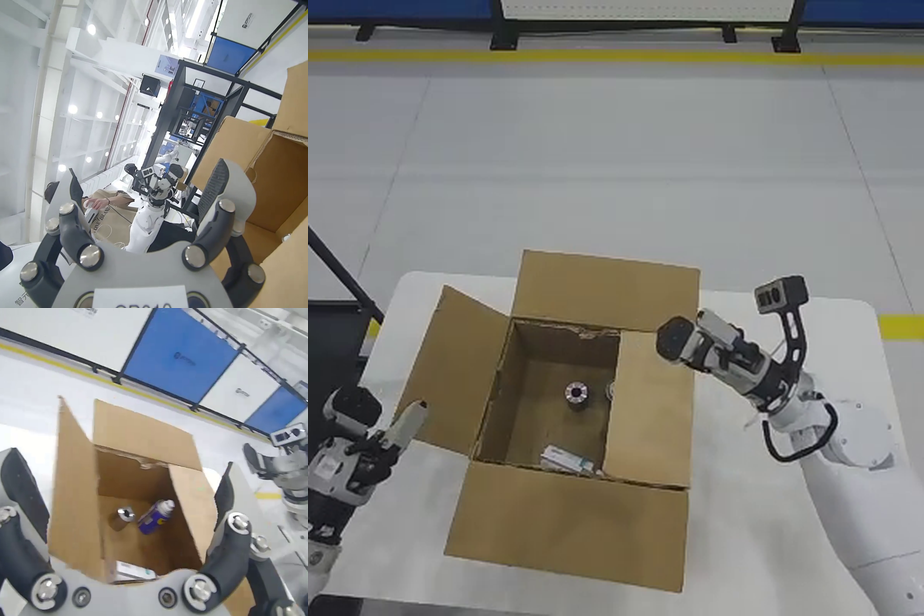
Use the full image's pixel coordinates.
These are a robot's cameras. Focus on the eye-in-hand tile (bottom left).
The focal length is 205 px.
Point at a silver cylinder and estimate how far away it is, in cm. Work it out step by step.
Position in the image: (122, 518)
Endpoints: (110, 526), (132, 509)
Size in the image = √((132 - 110)² + (526 - 509)²) = 28 px
Actual size ≈ 6.4 cm
Distance = focal length · actual size / size in the image = 205 · 6.4 / 28 = 46.9 cm
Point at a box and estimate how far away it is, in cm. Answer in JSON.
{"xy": [142, 467], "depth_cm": 45.0}
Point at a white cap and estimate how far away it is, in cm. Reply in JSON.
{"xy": [167, 506], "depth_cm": 44.8}
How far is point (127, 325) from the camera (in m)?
2.240
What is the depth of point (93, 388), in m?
2.266
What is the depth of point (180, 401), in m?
3.415
